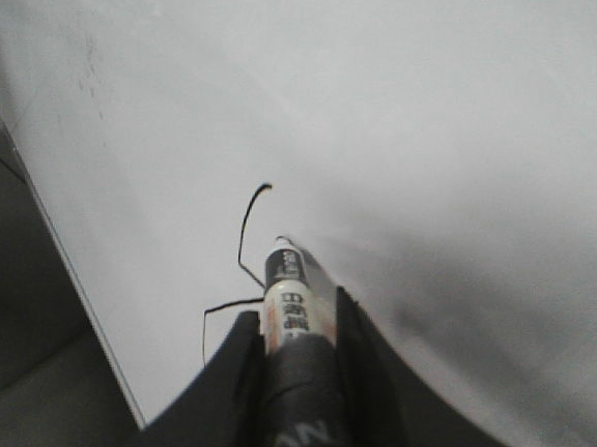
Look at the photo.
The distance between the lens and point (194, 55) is 23 cm.
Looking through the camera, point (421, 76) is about 14 cm away.
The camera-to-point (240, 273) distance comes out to 25 cm.
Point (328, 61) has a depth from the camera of 17 cm.
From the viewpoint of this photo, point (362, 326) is 10 cm away.
